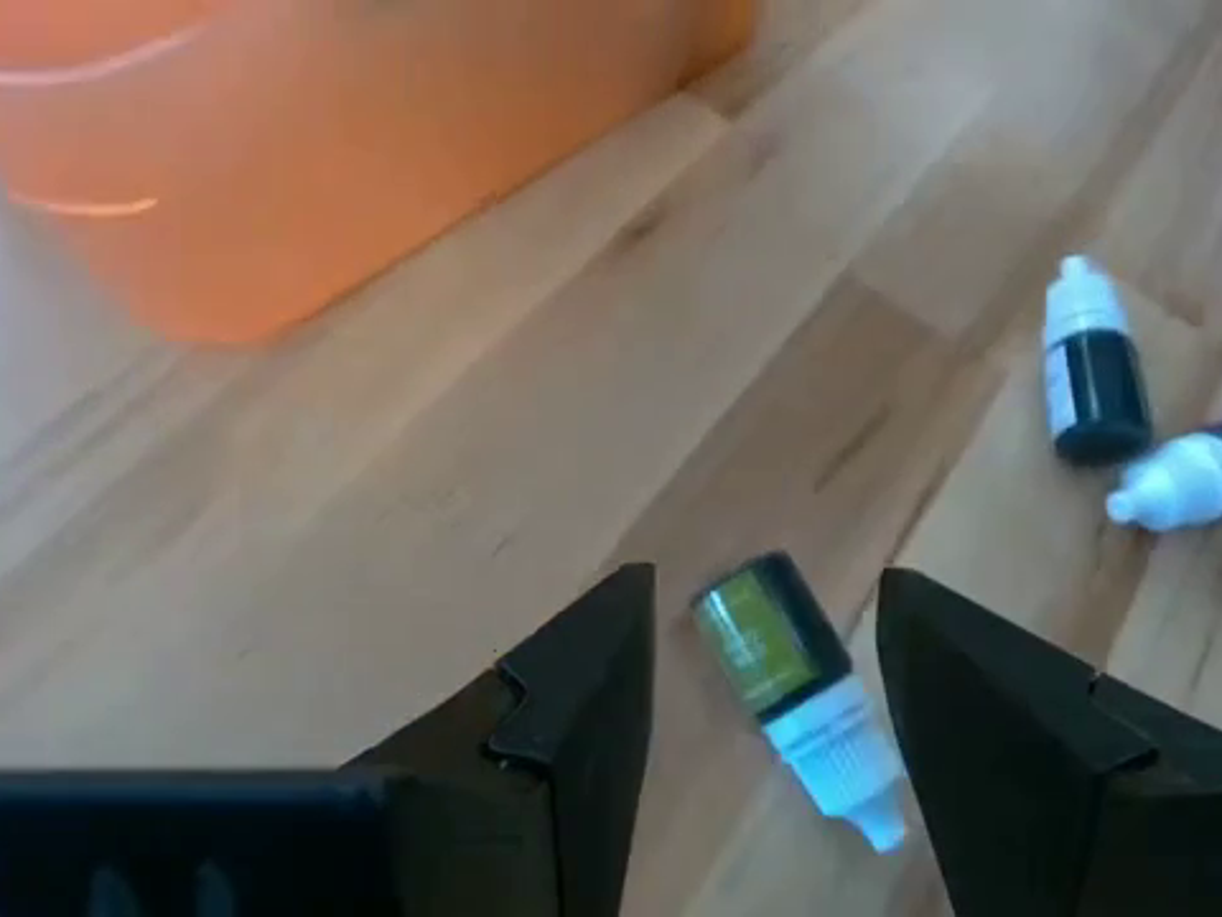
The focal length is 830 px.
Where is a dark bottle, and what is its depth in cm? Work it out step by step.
Position in the image: (1098, 411)
Edges: (1045, 367), (1135, 352)
Size in pixels = √((1135 - 1045)² + (367 - 352)²) = 91 px
True size ≈ 1.8 cm
Distance = focal length × true size / size in pixels = 830 × 1.8 / 91 = 16.4 cm
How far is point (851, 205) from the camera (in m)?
0.20
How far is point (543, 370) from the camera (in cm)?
16.2
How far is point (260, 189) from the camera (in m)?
0.12
